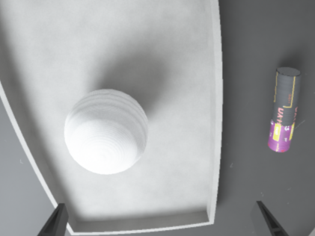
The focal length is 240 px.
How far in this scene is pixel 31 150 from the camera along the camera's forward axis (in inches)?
7.16

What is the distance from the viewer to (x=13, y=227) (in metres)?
0.263

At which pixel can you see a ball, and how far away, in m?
[106,131], 0.131 m

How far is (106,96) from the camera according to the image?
5.57 inches

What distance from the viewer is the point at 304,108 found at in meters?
0.196

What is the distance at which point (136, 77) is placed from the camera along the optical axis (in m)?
0.172

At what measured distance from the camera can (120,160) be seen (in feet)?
0.457

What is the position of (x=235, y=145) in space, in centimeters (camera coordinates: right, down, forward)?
(7.2, 2.4, 21.1)

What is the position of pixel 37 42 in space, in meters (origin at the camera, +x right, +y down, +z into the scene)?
(-0.084, -0.055, 0.152)

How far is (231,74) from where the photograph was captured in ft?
0.583

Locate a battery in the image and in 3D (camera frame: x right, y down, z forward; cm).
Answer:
[284,108], at (10.0, -0.9, 17.3)

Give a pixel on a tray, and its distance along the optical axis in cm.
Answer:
(119,43), 15.8 cm

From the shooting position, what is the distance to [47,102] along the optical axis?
17.6 centimetres
